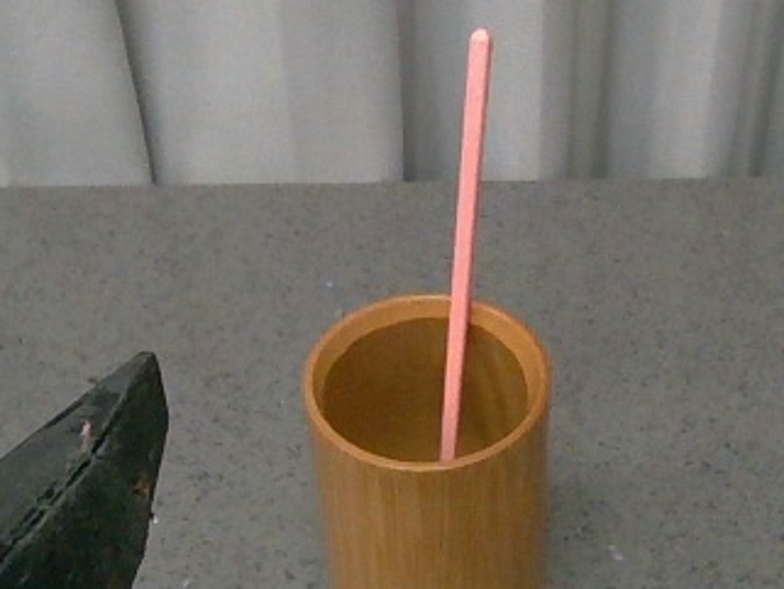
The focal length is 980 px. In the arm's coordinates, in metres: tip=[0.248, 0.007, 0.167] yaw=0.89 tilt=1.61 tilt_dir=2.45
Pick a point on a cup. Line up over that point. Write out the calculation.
Cup: pixel (433, 541)
Going straight down, the gripper lands: below the image
Gap right in the image ≈ -0.023 m
Gap up in the image ≈ 0.131 m
Image right, in the arm's axes = (cos(yaw), sin(yaw)) = (cos(0.89), sin(0.89)) = (0.629, 0.777)
Image up, in the arm's axes = (-sin(yaw), cos(yaw)) = (-0.777, 0.629)
Move = gap right × image right + gap up × image up = -0.023 × (0.629, 0.777) + 0.131 × (-0.777, 0.629) = (-0.116, 0.065) m
Target = tip + move = (0.248, 0.007) + (-0.116, 0.065) = (0.132, 0.072) m
Length of the move = √((-0.116)² + 0.065²) = 0.133 m
Lined up already (within 0.02 m)? 0.133 ≥ 0.02, so no
